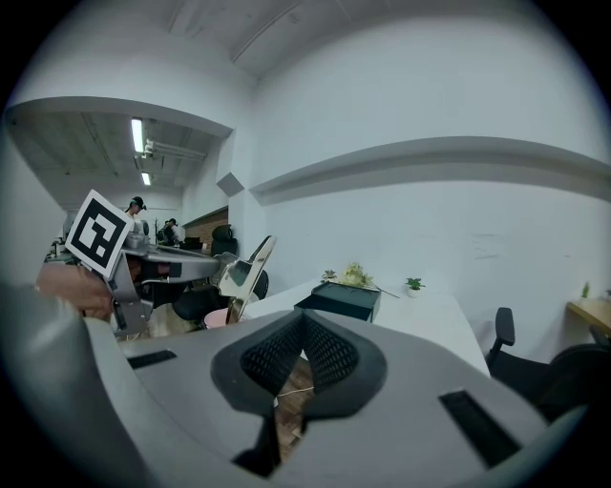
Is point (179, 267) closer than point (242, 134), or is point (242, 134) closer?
point (179, 267)

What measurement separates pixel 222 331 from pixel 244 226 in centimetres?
130.9

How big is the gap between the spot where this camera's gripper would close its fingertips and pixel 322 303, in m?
0.445

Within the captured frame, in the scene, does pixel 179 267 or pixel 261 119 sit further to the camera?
pixel 261 119

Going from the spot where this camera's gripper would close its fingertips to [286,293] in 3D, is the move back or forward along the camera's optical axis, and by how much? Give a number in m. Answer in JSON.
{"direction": "forward", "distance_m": 0.586}

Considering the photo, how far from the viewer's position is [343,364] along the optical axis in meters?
0.062

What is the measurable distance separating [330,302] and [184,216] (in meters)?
5.616

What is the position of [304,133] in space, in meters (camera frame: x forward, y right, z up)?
(0.832, -0.018, 0.722)

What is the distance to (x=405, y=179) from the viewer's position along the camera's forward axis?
2.074ft

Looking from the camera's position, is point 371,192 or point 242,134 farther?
point 242,134

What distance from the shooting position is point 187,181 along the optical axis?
3.884 metres

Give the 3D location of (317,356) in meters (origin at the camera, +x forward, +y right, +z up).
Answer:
(0.082, 0.007, -0.078)

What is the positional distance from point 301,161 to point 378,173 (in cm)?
47.7

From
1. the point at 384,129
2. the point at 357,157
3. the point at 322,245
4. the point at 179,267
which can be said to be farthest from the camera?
the point at 322,245

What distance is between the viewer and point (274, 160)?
101.5 centimetres

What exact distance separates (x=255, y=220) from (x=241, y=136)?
856 mm

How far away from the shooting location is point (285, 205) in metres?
1.165

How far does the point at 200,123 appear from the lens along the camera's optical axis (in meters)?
0.988

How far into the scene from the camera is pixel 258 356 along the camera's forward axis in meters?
0.061

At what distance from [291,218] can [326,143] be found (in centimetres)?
59.9

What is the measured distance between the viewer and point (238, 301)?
200mm

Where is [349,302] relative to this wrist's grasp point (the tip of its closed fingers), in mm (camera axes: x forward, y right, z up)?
(347, 152, -152)

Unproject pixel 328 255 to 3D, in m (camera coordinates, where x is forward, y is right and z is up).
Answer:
(0.941, 0.145, -0.093)

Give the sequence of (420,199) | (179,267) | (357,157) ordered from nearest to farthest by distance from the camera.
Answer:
(179,267), (420,199), (357,157)

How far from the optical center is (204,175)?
8.015 feet

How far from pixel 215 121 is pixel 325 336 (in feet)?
5.835

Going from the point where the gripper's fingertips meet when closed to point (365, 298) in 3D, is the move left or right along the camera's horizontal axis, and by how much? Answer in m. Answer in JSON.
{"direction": "right", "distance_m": 0.213}
